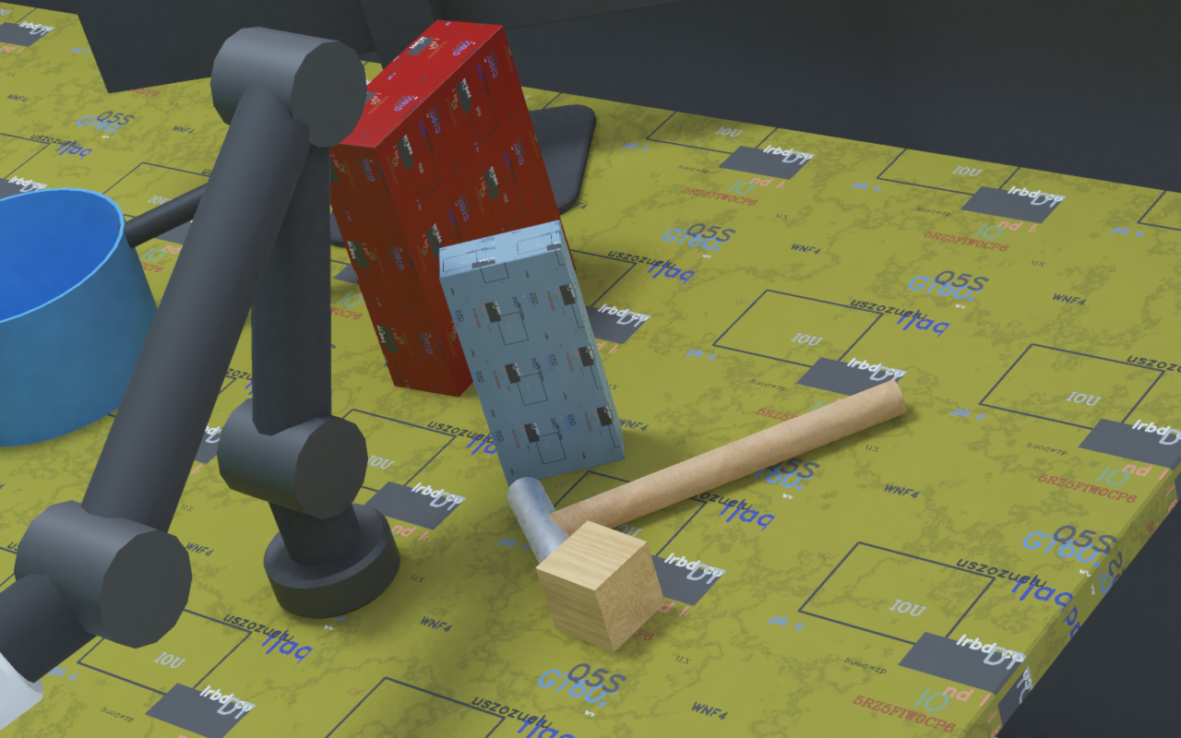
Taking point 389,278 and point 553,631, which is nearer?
point 553,631

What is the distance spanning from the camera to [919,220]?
2.23 m

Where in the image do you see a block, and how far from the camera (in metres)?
[601,585], 1.874 metres

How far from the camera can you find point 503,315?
78.62 inches

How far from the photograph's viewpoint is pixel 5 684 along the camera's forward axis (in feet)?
5.42

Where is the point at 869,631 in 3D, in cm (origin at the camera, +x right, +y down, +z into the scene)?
(17.9, 16.8, 185.4)

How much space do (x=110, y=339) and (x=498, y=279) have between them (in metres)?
0.43

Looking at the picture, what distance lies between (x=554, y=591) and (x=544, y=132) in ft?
2.17

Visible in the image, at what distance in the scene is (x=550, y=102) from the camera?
2.53 meters

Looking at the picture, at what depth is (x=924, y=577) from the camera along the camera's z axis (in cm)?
188.4

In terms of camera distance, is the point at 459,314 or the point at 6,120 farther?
the point at 6,120

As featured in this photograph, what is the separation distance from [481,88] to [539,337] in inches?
9.62

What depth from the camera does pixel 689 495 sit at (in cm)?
200.6

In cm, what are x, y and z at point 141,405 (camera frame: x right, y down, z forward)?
(-26.8, 2.2, 172.5)

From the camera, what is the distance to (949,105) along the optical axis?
2.38 metres

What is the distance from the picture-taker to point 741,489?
6.592 ft

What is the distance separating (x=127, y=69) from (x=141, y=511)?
2.708 ft

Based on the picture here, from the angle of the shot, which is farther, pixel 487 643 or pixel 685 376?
pixel 685 376
